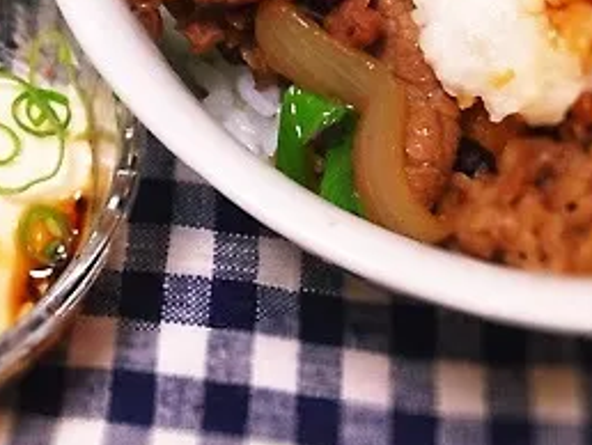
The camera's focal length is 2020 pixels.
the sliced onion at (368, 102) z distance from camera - 38 cm.
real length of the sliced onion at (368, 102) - 5 cm.
